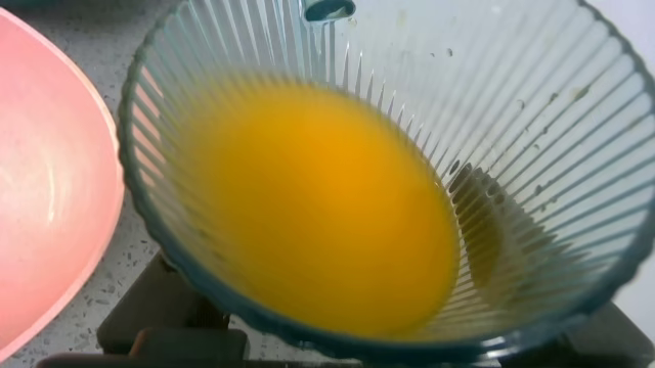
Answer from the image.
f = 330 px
<question>Report the depth value at pixel column 48, row 309. (in mm) A rough figure will do.</question>
<answer>100 millimeters</answer>
<question>depth from camera for pixel column 93, row 139
(in mm) A rough figure will do.</question>
<answer>134 millimeters</answer>
<question>I need to know which is nearer the camera, pixel column 38, row 62 or pixel column 75, row 47.</question>
<answer>Pixel column 38, row 62</answer>
<question>Could you tell me how far apart pixel column 48, row 309 and pixel column 75, row 47 really are (mm)? A rough figure will do.</question>
<answer>183 millimeters</answer>
<question>what is distance between pixel column 38, row 62 and pixel column 69, row 257
(in mm) A rough figure will do.</question>
<answer>78 millimeters</answer>
<question>Pixel column 31, row 18 or pixel column 69, row 257, which one's closer?</question>
<answer>Pixel column 69, row 257</answer>
<question>Measure how far pixel column 31, row 18 and pixel column 93, row 139 are from each other. (in mm) A rough figure will do.</question>
<answer>134 millimeters</answer>
<question>What is the depth value of pixel column 28, row 267 (mm)? A rough figure will do.</question>
<answer>135 millimeters</answer>
